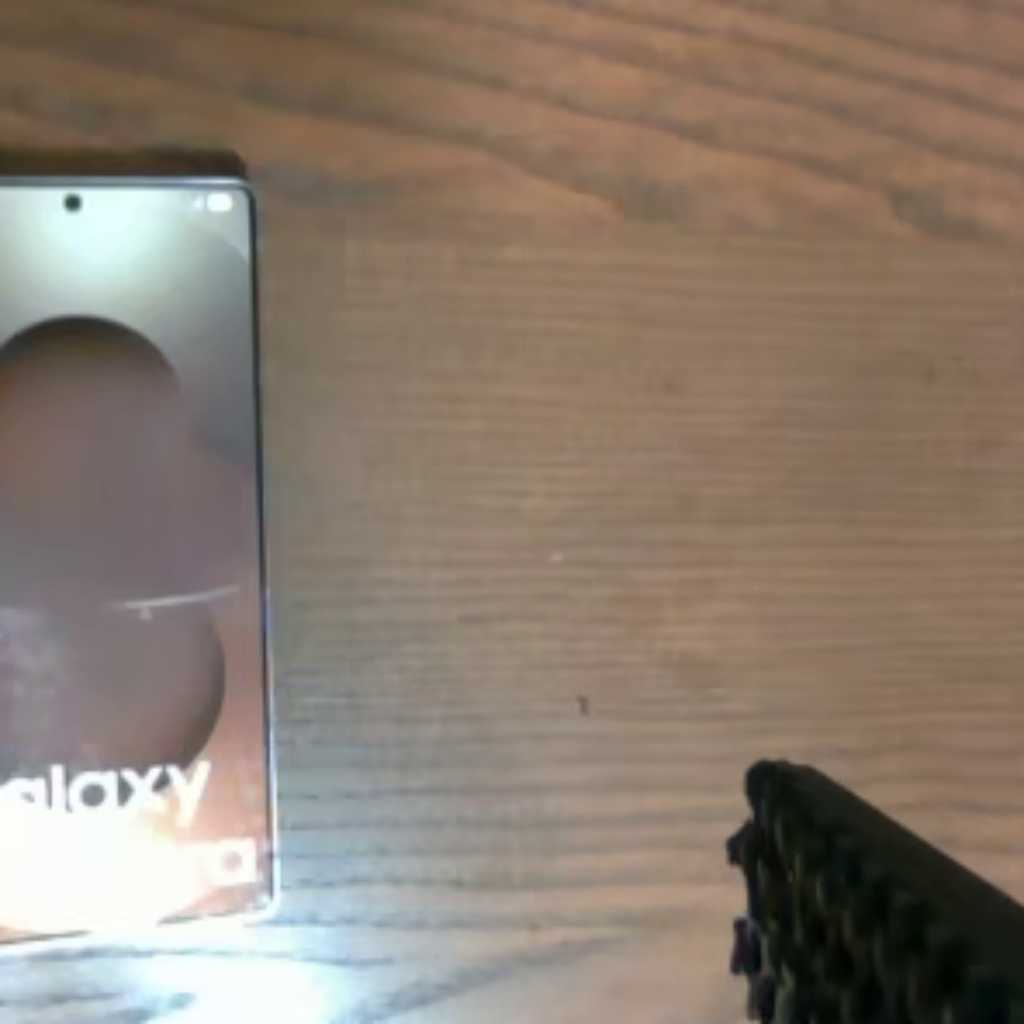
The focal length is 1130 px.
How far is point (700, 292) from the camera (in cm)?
28.0
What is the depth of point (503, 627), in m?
0.271
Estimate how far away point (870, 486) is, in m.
0.296
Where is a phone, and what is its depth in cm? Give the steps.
Location: (74, 351)
Edge pixels: (65, 176), (90, 933)
Apparent size = √((90 − 65)² + (933 − 176)²) = 757 px
Real size ≈ 16.0 cm
Depth = focal length × real size ÷ apparent size = 1130 × 16.0 ÷ 757 = 23.9 cm
